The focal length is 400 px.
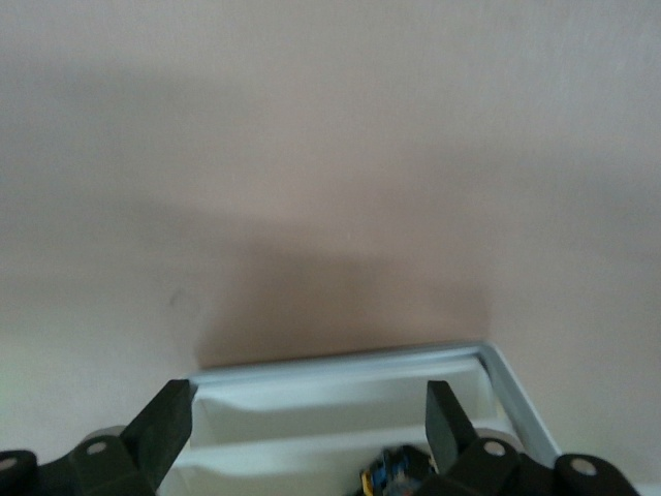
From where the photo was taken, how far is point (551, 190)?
0.952 ft

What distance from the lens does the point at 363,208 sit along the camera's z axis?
0.984 ft

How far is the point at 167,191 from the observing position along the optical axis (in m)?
0.298

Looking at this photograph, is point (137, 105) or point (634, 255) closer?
point (137, 105)

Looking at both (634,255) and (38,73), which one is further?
(634,255)

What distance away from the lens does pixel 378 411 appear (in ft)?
1.176

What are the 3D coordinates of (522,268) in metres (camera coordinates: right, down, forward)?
(0.150, 0.013, 0.318)

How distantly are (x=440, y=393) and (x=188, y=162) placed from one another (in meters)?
0.235

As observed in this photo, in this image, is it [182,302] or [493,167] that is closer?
[493,167]

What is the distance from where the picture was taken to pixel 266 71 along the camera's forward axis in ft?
0.854

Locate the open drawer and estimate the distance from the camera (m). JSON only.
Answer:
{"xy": [341, 408], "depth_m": 0.357}

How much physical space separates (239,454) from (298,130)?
23.7 cm

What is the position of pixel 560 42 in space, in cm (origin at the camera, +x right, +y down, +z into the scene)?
(14.2, -13.1, 24.9)

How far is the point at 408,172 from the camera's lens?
287 mm

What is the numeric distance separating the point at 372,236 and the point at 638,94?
19.9cm

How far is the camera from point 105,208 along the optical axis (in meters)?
0.304

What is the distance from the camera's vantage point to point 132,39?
0.254 meters

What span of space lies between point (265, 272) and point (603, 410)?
1.145 feet
